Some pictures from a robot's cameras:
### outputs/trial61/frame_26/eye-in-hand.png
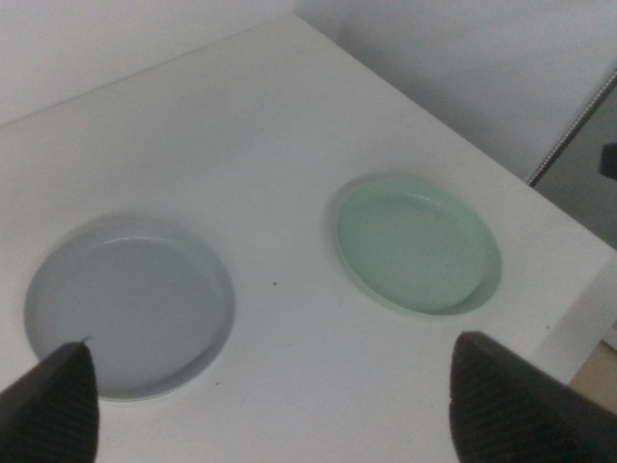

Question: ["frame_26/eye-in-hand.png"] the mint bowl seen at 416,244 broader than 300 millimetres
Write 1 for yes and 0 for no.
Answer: 0

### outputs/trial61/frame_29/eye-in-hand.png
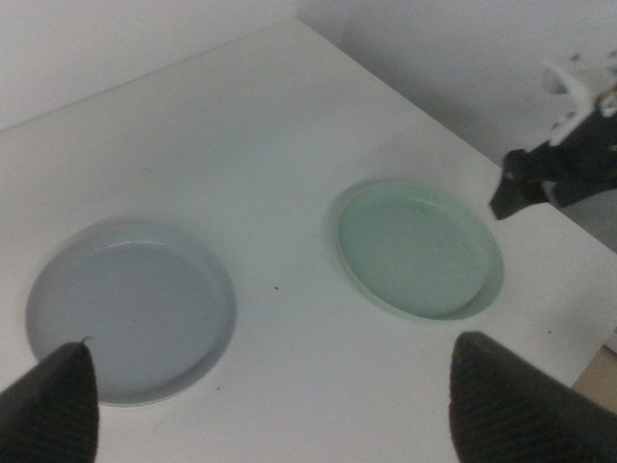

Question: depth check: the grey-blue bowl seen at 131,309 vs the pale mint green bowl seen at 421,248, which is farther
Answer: Looks like the pale mint green bowl.

